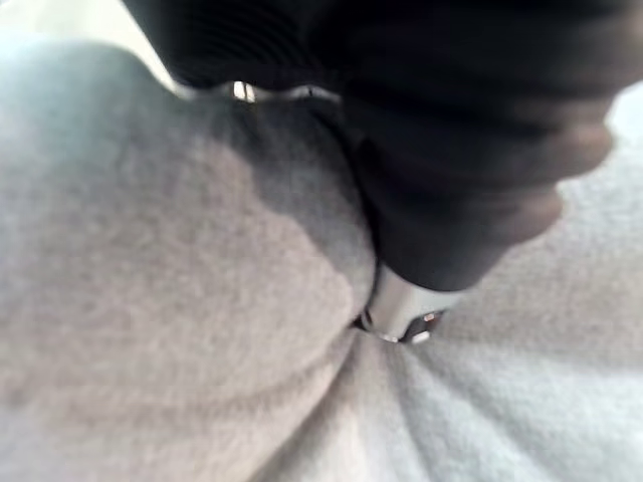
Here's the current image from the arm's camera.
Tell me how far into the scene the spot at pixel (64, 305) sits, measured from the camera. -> 0.071 m
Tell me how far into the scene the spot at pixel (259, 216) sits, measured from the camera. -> 0.069 m
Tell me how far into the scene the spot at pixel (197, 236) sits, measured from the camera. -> 0.087 m
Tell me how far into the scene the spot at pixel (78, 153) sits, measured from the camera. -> 0.077 m
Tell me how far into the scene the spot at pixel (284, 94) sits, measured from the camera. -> 0.079 m
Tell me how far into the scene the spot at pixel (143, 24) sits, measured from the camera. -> 0.058 m
